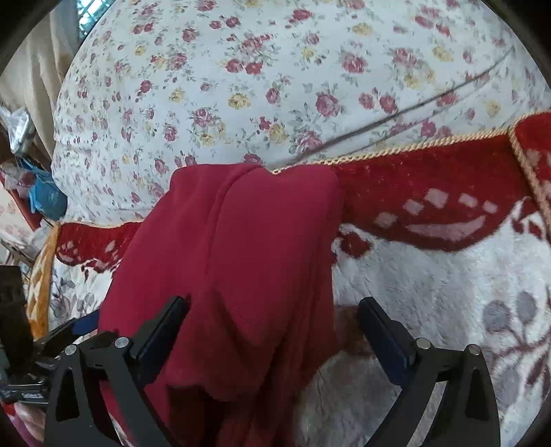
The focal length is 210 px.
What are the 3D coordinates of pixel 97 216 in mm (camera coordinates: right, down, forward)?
(-488, -57, 441)

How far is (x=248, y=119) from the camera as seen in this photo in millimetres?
221

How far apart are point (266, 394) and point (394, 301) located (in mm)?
91

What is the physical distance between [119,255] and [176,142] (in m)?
0.234

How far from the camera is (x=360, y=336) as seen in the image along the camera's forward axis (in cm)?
10.4

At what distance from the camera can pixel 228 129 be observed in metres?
0.234

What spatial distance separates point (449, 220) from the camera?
0.123m

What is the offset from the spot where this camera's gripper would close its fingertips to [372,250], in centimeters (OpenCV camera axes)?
(7.0, -2.7, 0.9)

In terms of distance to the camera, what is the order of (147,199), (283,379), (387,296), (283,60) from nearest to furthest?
1. (283,379)
2. (387,296)
3. (283,60)
4. (147,199)

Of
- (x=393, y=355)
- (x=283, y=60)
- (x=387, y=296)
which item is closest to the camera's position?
(x=393, y=355)

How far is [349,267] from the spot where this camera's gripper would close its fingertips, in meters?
0.054

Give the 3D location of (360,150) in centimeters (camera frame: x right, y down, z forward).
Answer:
(10.0, -9.7, 20.8)

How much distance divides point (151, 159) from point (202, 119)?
12.1 cm

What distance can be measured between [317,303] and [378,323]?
3.9 cm

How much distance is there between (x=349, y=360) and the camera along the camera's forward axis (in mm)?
97

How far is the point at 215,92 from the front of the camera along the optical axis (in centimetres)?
21.6

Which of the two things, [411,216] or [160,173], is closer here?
[411,216]

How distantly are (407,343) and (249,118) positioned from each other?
25.4 centimetres

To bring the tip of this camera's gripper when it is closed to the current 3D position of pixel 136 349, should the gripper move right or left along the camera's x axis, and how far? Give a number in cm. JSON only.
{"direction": "left", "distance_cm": 5.4}

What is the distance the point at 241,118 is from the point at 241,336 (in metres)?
0.232

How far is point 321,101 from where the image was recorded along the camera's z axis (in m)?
0.188

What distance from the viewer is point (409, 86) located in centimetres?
14.5

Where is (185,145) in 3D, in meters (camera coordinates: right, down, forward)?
(-0.122, -0.130, 0.262)

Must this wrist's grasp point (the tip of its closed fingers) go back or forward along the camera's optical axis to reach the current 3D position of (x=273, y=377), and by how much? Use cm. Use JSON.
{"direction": "back", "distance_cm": 4.0}

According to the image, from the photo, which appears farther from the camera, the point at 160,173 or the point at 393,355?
the point at 160,173

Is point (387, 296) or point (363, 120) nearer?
point (387, 296)

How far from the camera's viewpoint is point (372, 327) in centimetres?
8.6
